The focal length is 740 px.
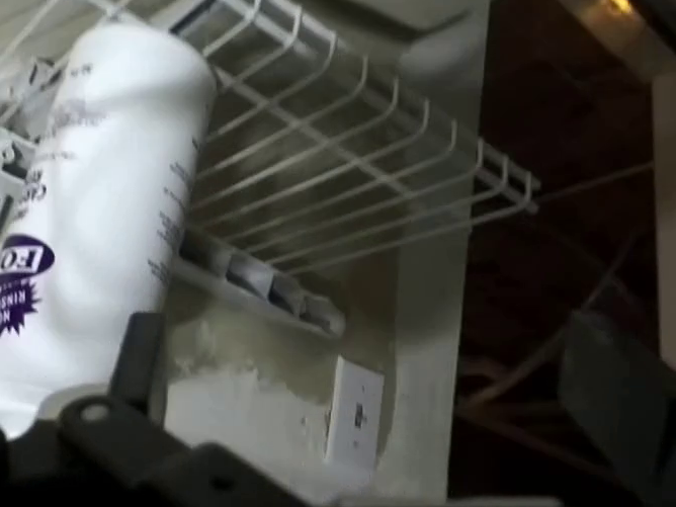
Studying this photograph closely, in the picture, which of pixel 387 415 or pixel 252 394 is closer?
pixel 252 394

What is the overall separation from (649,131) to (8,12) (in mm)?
1926

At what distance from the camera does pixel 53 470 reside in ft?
0.35

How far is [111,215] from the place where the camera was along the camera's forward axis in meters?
0.32

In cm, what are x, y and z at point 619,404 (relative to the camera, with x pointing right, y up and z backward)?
(5.1, -2.8, -14.7)

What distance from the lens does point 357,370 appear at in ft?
2.63

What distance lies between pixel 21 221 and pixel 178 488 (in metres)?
0.26

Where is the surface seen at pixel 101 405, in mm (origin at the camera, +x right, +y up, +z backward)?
(-37, -24, -112)

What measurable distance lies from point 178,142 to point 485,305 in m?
2.08

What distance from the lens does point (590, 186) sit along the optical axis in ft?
7.34

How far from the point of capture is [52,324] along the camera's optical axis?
29.1 centimetres

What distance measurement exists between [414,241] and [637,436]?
0.75 metres

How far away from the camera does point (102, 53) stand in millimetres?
352

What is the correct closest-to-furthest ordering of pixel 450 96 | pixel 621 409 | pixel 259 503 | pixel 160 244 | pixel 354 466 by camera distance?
pixel 259 503 → pixel 621 409 → pixel 160 244 → pixel 354 466 → pixel 450 96

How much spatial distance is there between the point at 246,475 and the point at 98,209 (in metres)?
0.25

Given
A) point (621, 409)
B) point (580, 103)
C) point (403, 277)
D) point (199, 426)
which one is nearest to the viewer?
point (621, 409)

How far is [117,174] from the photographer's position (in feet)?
1.08

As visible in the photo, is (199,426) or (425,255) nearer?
(199,426)

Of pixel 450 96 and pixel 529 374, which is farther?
pixel 529 374

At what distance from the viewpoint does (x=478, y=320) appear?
2331mm

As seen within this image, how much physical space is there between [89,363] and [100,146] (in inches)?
4.05

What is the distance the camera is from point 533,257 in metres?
2.38

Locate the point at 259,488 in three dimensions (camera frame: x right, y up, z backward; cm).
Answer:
(-1.0, -2.9, -9.0)
